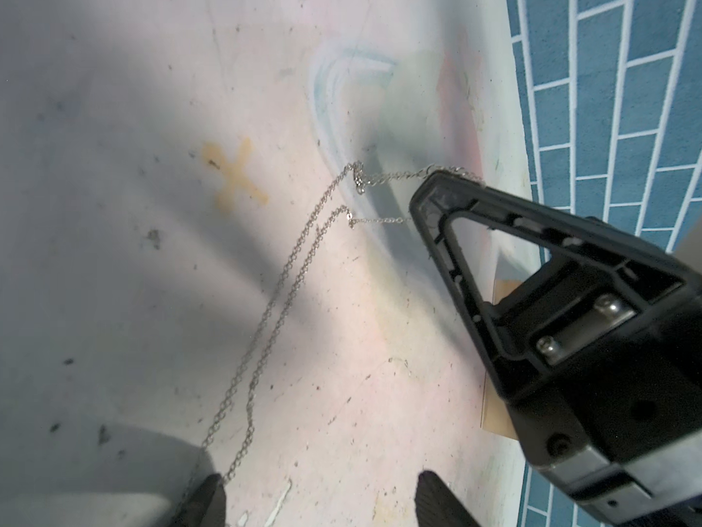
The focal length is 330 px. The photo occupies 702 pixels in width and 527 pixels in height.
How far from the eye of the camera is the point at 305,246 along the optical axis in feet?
0.388

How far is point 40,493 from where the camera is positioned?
55 mm

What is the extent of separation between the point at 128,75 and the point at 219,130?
0.023 meters

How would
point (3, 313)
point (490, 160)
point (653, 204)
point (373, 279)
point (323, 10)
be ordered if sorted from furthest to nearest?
point (653, 204)
point (490, 160)
point (373, 279)
point (323, 10)
point (3, 313)

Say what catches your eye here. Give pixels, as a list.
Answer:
- necklace (287, 270)

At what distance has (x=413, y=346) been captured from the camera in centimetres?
20.0

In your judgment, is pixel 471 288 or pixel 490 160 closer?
pixel 471 288

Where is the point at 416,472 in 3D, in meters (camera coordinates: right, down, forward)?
(0.042, 0.129, 0.212)

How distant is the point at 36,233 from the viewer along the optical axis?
5.7 cm

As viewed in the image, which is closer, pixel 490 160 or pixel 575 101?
pixel 490 160

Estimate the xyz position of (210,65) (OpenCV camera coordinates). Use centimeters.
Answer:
(-3.7, -4.7, 8.6)

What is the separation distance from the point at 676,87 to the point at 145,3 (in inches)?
19.68

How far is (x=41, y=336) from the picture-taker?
57 mm

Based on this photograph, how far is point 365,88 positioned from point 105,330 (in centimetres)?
12.9

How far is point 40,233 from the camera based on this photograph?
57mm

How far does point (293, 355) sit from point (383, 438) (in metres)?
0.090

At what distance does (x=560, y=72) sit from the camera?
1.300 ft

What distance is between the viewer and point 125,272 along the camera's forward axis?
0.226 feet
